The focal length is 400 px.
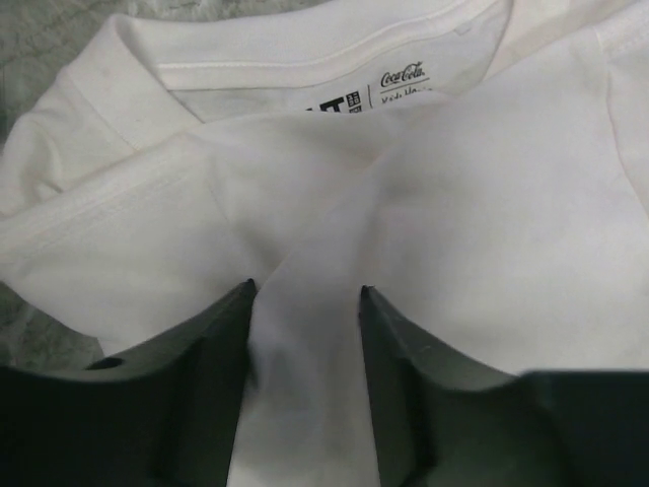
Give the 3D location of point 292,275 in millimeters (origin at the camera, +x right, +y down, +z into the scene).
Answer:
(-11, 10, 139)

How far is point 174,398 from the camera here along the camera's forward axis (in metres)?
0.073

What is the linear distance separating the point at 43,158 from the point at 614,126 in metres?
0.221

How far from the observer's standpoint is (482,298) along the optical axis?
0.476 feet

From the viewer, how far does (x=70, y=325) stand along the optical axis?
0.146m

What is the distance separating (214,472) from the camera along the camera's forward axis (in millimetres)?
98

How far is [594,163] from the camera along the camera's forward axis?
0.507 ft

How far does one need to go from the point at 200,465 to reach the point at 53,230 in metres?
0.105

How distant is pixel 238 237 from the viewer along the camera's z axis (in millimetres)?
144

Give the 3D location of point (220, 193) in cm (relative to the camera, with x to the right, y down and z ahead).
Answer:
(-3.7, -1.9, 14.5)

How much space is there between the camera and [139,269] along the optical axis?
14.3 centimetres

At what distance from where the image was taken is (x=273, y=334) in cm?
13.6

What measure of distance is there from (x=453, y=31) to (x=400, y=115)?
0.146 feet
